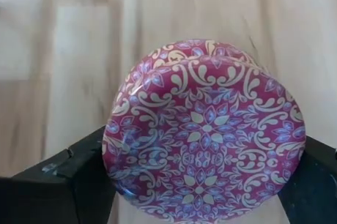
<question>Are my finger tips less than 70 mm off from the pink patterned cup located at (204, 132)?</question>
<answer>yes</answer>
